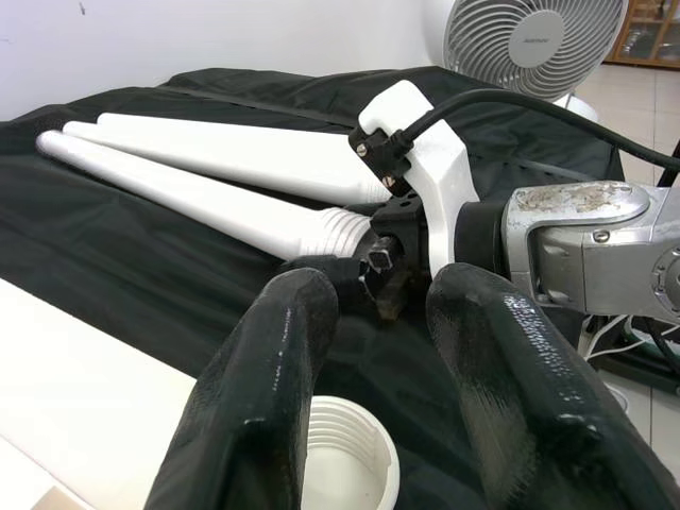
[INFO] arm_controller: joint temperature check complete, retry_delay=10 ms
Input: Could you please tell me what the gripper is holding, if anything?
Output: Nothing that I can see.
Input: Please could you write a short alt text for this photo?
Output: A robot's wrist view of white tubes lying on black fabric, with a metallic robot arm and a fan nearby.
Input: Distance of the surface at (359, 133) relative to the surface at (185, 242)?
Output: I'd say 17.1 centimetres.
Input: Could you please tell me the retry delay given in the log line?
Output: 10 ms
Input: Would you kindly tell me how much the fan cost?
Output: I'm sorry, but I can't tell the fan's price from the photo.
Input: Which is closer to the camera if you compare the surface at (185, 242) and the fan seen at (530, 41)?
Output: Going with the surface at (185, 242).
